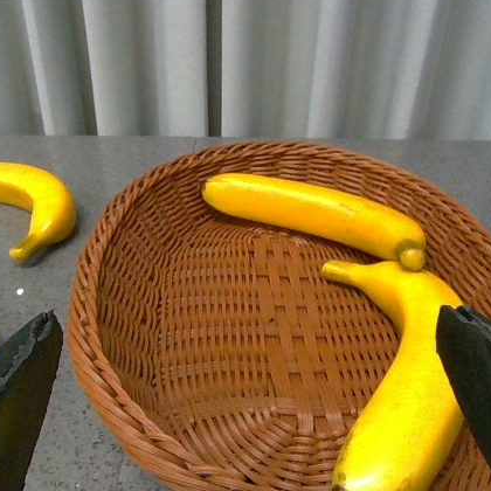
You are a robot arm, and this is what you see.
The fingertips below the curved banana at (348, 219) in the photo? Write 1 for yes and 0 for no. 1.
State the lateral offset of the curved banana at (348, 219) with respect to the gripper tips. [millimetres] Just about 107 millimetres right.
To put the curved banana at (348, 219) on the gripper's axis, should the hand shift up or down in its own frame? It's down.
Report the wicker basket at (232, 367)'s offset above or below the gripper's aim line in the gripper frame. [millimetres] Go 149 millimetres down.
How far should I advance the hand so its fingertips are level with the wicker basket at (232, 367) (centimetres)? 12 centimetres forward.
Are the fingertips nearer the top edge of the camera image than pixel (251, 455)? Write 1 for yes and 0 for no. 1.
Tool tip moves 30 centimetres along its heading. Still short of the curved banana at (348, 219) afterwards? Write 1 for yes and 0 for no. 0
